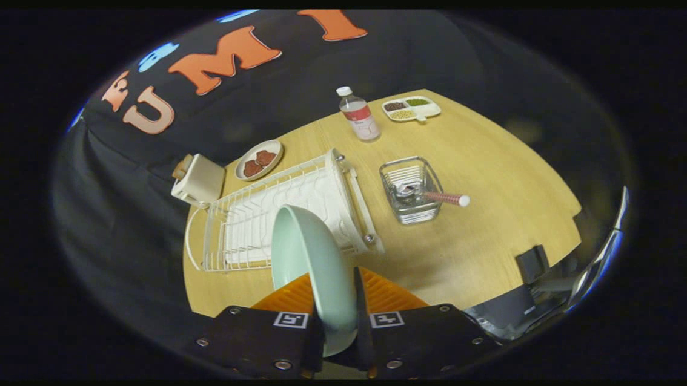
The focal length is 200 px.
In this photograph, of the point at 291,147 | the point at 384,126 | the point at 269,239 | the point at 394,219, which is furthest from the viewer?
the point at 291,147

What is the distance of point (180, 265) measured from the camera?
2.518 feet

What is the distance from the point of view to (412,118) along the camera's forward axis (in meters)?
0.470

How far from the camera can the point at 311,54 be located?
48.2cm

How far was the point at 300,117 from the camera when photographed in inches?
27.49

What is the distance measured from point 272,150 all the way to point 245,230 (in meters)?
0.325

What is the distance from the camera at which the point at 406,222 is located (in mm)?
323

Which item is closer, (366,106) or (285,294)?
(285,294)

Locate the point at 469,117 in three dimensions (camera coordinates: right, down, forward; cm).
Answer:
(33.3, -23.3, 41.4)

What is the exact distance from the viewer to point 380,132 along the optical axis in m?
0.478

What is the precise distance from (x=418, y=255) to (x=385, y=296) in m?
0.230

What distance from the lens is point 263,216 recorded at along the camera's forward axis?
0.464 meters

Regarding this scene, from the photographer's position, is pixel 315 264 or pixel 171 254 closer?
pixel 315 264

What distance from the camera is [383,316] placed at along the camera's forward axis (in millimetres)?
71

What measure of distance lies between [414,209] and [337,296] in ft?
0.772

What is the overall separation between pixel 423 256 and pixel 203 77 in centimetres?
85.1

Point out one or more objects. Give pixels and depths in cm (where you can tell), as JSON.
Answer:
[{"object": "pale green plate", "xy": [312, 261], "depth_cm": 10.2}, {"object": "wire basket", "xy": [412, 189]}, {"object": "water bottle", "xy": [359, 117]}, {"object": "white dish rack", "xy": [255, 226], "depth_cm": 45.8}, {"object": "spoon", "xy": [434, 196]}]

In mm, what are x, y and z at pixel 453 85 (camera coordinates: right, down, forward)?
(458, -519, 611)
